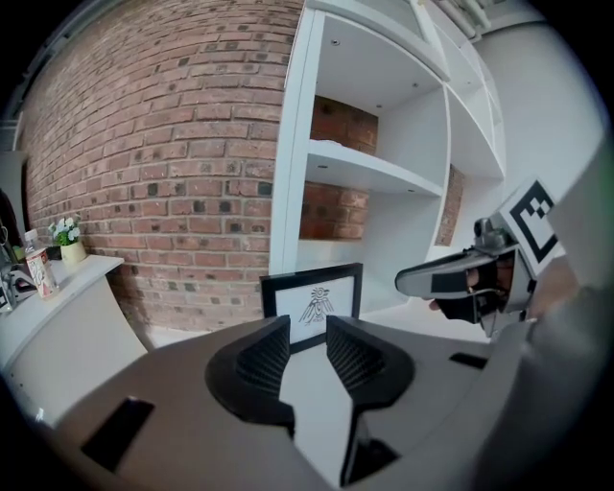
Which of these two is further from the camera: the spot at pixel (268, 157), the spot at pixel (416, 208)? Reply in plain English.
Comparing the spot at pixel (268, 157) with the spot at pixel (416, 208), the object at greater depth is the spot at pixel (268, 157).
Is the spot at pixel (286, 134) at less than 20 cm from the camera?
Yes
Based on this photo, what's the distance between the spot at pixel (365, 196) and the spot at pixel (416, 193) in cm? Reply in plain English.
The spot at pixel (365, 196) and the spot at pixel (416, 193) are 28.0 cm apart.
